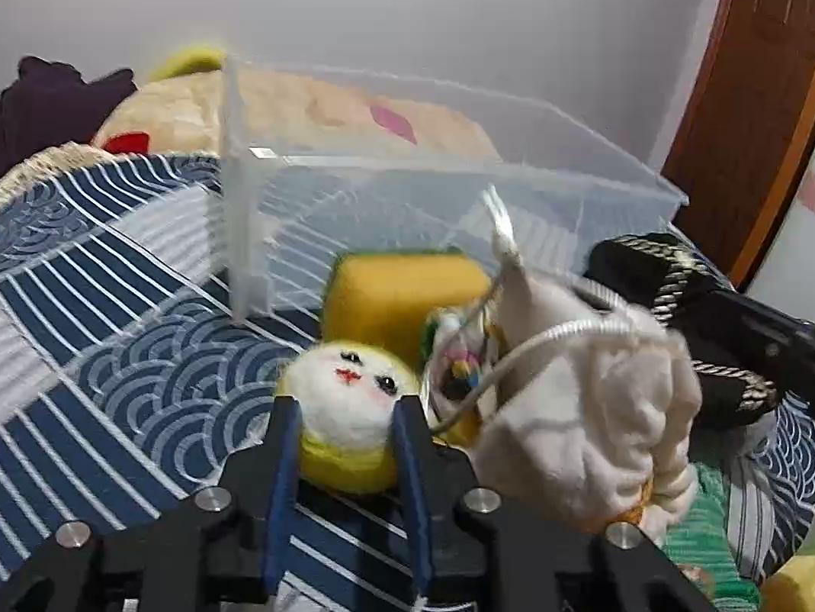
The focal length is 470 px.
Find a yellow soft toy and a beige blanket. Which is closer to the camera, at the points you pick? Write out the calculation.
Yellow soft toy: at (347, 387), depth ≈ 11.2 cm
Beige blanket: at (300, 111), depth ≈ 29.6 cm
Compare the depths: 11.2 < 29.6
Answer: yellow soft toy
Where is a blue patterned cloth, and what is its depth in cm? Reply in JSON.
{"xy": [88, 380], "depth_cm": 15.4}
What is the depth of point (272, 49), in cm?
137.4
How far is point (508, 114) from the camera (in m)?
0.335
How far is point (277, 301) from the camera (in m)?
0.195
